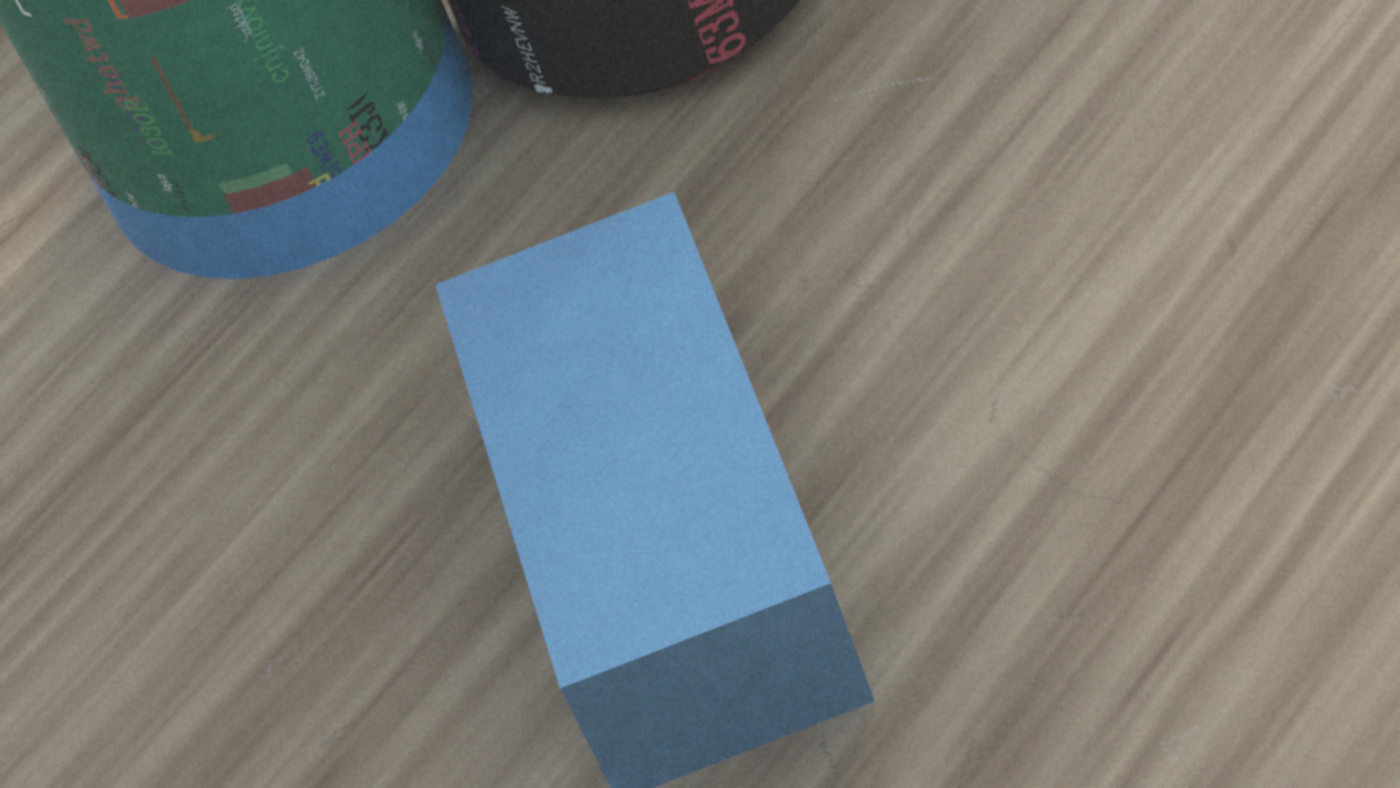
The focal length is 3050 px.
How far away from the viewer does the spot at pixel (39,590) sit? I need it in inches. Number only.

18.1

How far away from the viewer does the block located at (649,500) sit? I need it in inches. Number only.

15.9

How far away from the viewer does the spot at pixel (187,48) sit? I need it in inches. Number only.

17.8

How far away from the viewer does the spot at pixel (659,451) sit? I need it in inches. Number only.

16.1

